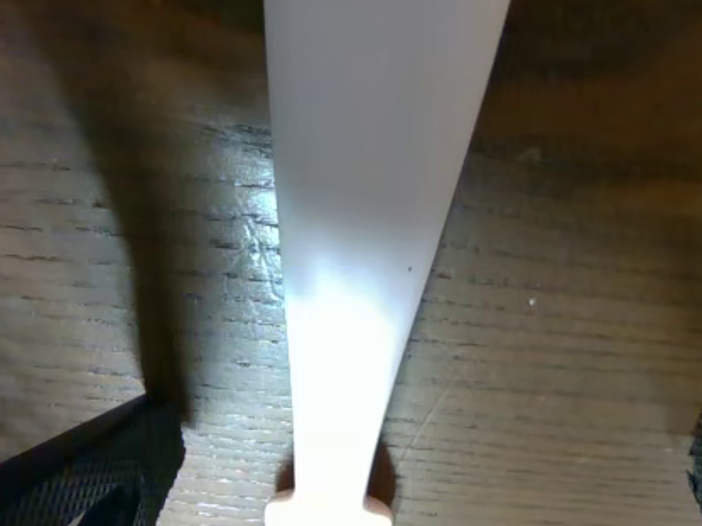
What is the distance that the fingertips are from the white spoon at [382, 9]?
71 mm
